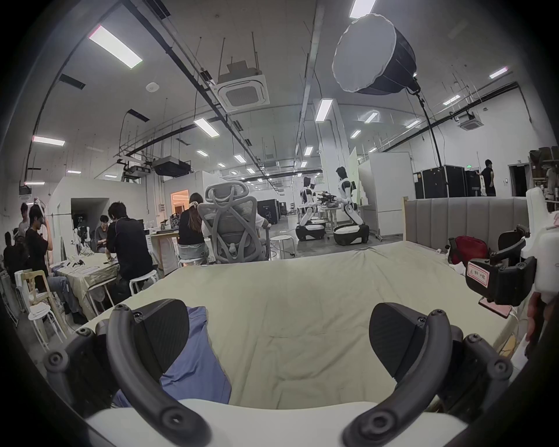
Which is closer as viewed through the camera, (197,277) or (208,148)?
(197,277)

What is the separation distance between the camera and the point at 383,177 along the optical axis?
2.821 metres

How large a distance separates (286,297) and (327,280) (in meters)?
0.242

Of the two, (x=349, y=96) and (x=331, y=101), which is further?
(x=349, y=96)

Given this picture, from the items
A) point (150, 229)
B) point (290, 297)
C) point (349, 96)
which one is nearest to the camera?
point (290, 297)

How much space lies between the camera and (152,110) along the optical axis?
3672mm

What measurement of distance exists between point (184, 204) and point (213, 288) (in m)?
6.679

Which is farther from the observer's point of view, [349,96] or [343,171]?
[349,96]

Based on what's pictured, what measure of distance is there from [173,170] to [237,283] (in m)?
6.930

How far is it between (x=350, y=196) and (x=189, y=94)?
5357 millimetres

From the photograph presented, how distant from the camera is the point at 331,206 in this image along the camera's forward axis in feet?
12.456

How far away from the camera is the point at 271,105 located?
5310 millimetres

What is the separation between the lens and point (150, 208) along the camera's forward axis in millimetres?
5945

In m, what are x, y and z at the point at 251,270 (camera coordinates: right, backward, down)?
(-0.195, -1.083, 0.315)

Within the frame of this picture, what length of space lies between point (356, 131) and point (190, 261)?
777.8 cm

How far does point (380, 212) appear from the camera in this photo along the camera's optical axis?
294.7 cm

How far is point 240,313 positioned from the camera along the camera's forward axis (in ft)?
1.924

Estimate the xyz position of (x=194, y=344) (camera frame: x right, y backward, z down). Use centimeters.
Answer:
(-27.7, -39.6, 38.9)

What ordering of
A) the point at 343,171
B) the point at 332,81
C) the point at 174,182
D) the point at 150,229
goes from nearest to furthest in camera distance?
the point at 150,229
the point at 343,171
the point at 332,81
the point at 174,182

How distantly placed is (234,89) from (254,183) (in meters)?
5.447

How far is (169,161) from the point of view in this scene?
5.184m

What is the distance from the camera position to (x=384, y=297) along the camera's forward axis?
534 millimetres

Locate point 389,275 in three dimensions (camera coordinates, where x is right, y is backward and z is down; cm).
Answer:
(55.2, -69.5, 26.0)
